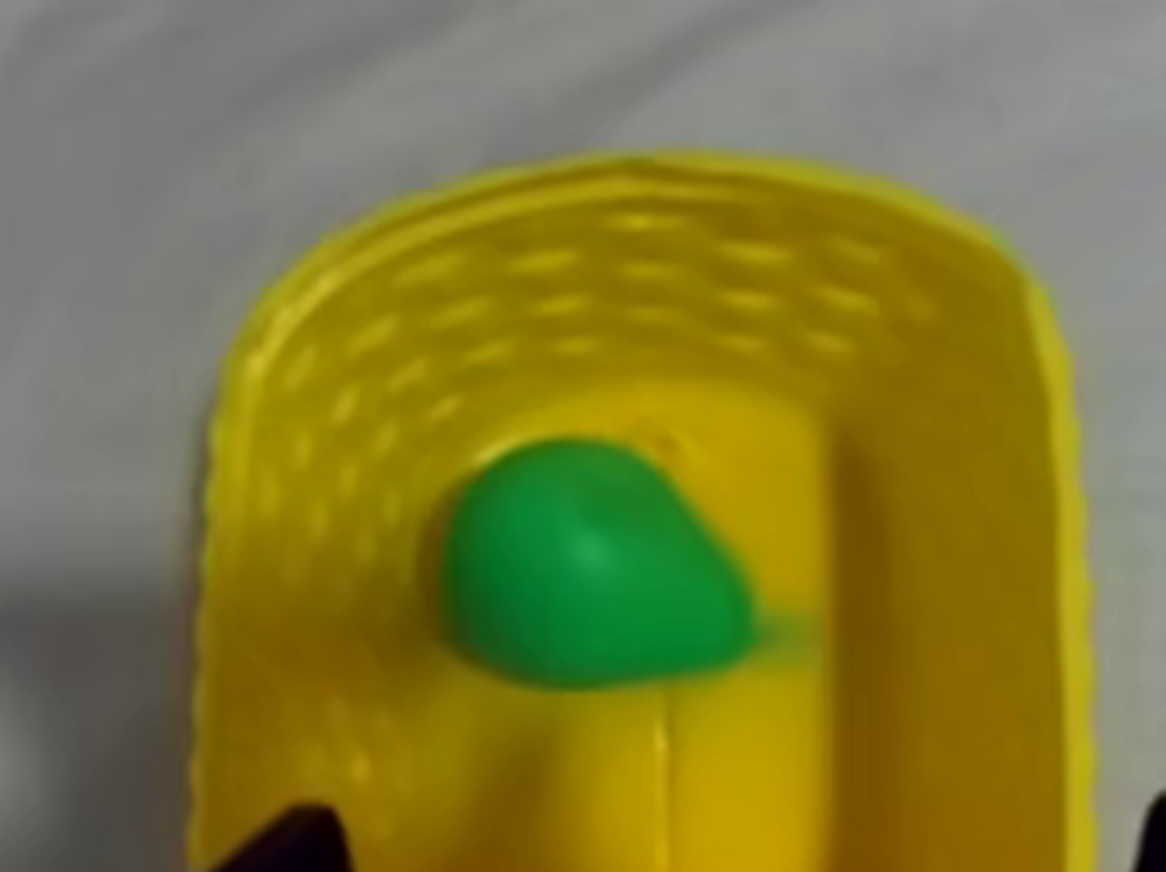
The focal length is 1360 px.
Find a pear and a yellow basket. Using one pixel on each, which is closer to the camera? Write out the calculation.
Pear: pixel (583, 565), depth ≈ 32.4 cm
Yellow basket: pixel (1048, 611), depth ≈ 28.6 cm
Depths: 28.6 < 32.4
Closer to the camera: yellow basket
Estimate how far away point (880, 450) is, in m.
0.387
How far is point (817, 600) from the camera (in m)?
0.396
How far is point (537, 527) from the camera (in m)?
0.323
